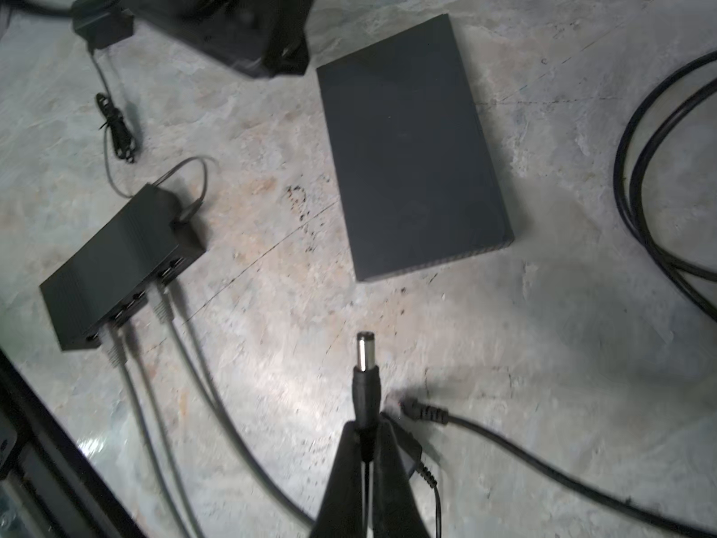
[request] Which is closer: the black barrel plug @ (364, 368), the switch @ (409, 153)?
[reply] The black barrel plug
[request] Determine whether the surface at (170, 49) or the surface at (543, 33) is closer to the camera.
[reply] The surface at (543, 33)
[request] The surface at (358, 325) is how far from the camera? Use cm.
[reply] 22.6 cm
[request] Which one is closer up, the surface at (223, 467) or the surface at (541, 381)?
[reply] The surface at (541, 381)
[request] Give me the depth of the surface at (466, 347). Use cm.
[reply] 20.5 cm
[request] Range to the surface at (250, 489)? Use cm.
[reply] 23.4 cm
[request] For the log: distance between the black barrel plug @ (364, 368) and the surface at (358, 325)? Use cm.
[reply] 13.8 cm
